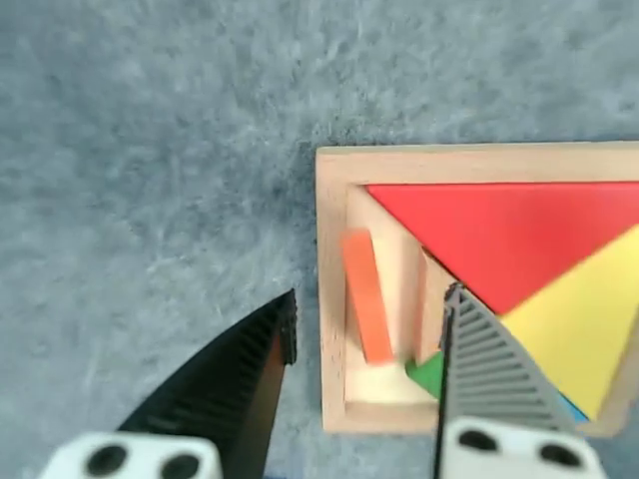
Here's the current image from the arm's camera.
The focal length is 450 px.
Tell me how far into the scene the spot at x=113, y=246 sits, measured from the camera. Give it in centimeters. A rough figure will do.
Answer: About 16 centimeters.
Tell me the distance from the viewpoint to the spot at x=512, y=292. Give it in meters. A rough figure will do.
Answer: About 0.15 meters.
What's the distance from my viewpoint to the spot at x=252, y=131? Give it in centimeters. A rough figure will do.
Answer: About 14 centimeters.
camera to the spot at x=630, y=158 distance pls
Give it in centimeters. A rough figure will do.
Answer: About 13 centimeters.
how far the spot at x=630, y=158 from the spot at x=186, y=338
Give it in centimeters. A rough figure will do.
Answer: About 16 centimeters.
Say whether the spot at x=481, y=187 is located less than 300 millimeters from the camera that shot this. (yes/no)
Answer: Yes.
